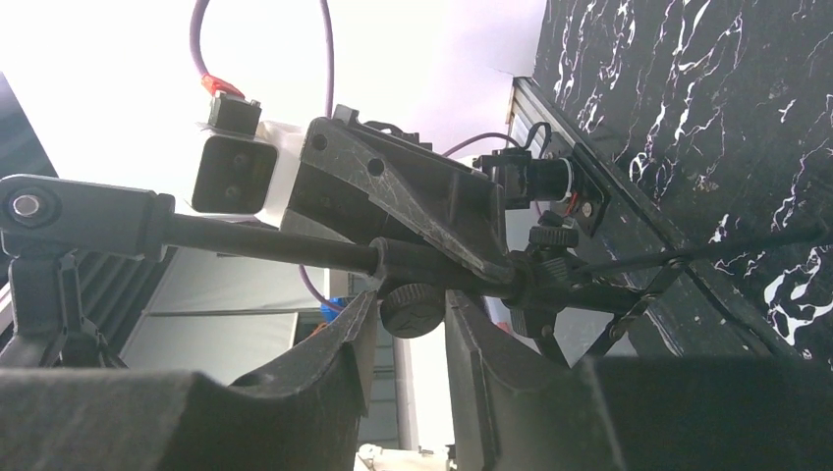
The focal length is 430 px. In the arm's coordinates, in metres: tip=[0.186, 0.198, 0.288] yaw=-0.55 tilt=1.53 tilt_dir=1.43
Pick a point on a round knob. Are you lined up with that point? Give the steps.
Round knob: pixel (413, 307)
Going straight down, the gripper lands at: (411, 294)
Gap right in the image ≈ 0.006 m
Gap up in the image ≈ -0.006 m
Image right, in the arm's axes = (cos(yaw), sin(yaw)) = (cos(-0.55), sin(-0.55)) = (0.853, -0.523)
Image up, in the arm's axes = (-sin(yaw), cos(yaw)) = (0.523, 0.853)
Move = gap right × image right + gap up × image up = 0.006 × (0.853, -0.523) + (-0.006) × (0.523, 0.853) = (0.002, -0.008) m
New position = tip + move = (0.186, 0.198) + (0.002, -0.008) = (0.188, 0.190) m
Length of the move = √(0.002² + (-0.008)²) = 0.008 m
Lined up (within 0.02 m)? 0.008 < 0.02, so yes
